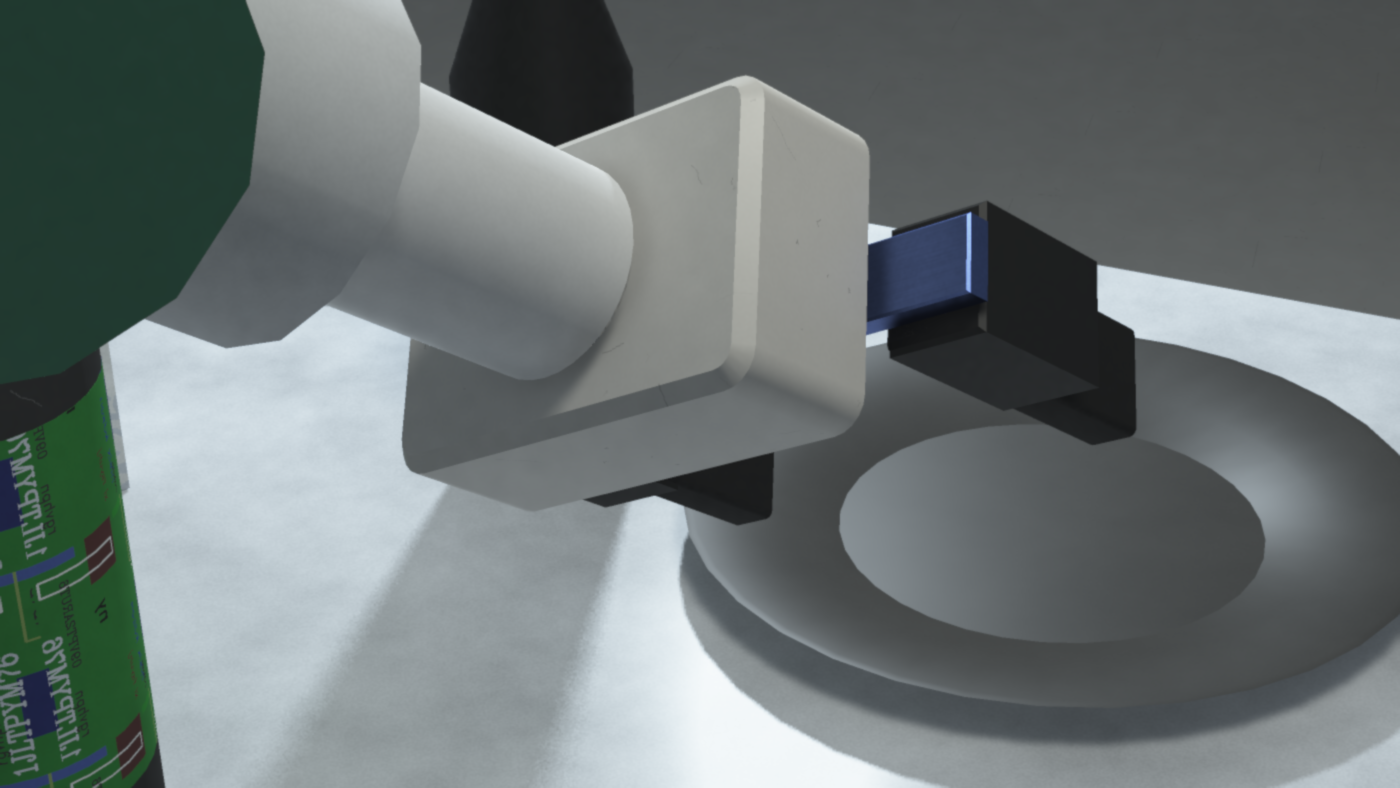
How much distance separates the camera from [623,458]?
1.486 feet

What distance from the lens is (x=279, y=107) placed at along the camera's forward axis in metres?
0.37

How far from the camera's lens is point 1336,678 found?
2.396 ft

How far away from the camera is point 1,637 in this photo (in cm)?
58.3

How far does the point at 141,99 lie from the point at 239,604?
18.35 inches

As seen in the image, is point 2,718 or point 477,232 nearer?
point 477,232

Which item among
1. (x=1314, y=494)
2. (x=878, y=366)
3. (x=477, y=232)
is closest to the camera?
(x=477, y=232)

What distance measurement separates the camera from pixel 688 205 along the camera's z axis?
0.43m

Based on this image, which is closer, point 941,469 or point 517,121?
point 517,121

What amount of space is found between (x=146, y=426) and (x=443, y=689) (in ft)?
0.68

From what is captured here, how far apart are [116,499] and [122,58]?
296 millimetres

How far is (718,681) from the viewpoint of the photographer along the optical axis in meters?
0.73

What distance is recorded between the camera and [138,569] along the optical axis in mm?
797

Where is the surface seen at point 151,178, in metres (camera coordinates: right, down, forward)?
(-0.075, -0.029, 0.335)

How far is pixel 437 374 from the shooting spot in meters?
0.47

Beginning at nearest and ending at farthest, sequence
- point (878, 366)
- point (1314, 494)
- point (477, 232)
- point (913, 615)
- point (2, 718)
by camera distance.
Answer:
point (477, 232) < point (2, 718) < point (913, 615) < point (1314, 494) < point (878, 366)

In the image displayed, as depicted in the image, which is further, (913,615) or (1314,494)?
(1314,494)

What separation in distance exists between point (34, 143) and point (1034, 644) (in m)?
0.47

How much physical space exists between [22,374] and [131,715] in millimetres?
299

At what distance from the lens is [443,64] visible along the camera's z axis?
129.33 inches

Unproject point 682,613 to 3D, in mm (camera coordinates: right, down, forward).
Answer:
(-5, 69, 768)

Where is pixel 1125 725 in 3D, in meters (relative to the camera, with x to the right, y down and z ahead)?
(0.123, 0.096, 0.711)

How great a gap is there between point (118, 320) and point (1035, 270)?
0.583 feet
